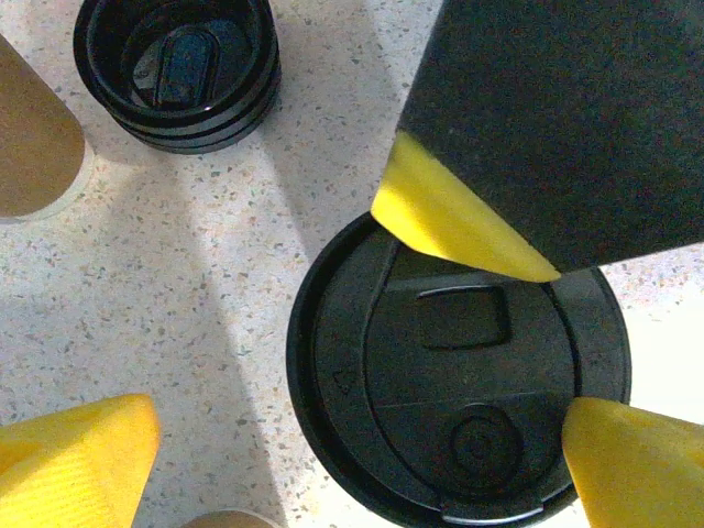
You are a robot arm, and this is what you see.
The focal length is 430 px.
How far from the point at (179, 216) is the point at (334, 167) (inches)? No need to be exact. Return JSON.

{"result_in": 3}

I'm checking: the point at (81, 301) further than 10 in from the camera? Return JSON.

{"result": false}

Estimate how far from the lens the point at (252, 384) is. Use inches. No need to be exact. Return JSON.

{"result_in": 8}

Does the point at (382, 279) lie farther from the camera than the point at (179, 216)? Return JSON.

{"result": false}

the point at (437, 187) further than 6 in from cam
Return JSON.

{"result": false}

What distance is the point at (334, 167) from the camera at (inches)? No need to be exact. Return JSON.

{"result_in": 9}

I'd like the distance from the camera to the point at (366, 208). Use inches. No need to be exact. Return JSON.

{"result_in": 8}

